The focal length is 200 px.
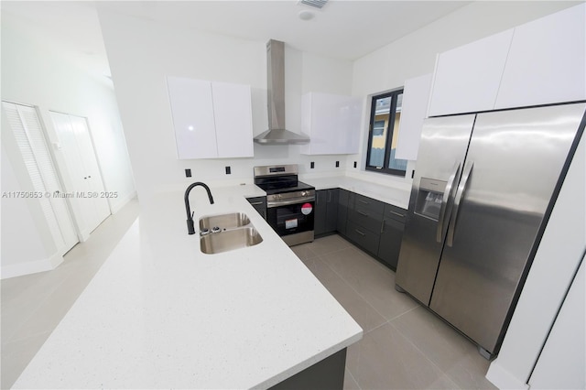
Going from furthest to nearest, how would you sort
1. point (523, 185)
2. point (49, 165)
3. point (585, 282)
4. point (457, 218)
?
point (49, 165) > point (457, 218) > point (523, 185) > point (585, 282)

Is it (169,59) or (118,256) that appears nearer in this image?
(118,256)

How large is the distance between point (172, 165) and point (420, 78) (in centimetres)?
302

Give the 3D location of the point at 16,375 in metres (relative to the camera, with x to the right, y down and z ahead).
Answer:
(-1.88, 1.23, 1.37)

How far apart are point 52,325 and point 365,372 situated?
102 inches

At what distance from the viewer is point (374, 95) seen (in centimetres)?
308

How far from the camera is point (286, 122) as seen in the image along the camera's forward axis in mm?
3057

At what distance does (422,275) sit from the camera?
1.83 meters

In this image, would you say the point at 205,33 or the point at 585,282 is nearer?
the point at 585,282

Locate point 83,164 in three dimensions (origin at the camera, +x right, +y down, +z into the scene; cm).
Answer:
(-353, -52, 340)

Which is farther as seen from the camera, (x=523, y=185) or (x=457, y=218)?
(x=457, y=218)

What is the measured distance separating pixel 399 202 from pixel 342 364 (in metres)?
1.83

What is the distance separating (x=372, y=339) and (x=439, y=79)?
2.16 m

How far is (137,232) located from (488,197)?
2.36 meters

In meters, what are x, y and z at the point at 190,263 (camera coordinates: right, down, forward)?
(-0.52, 0.35, 1.03)

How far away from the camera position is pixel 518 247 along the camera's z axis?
1.23 metres

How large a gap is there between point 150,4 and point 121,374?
2.77 meters

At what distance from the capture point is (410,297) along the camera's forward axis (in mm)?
2045

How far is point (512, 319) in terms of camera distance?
1.25 m

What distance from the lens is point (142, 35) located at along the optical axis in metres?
2.17

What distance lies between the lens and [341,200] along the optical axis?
3064 mm

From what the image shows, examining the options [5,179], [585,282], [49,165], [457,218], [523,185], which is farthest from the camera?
[49,165]

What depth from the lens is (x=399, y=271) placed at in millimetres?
2057
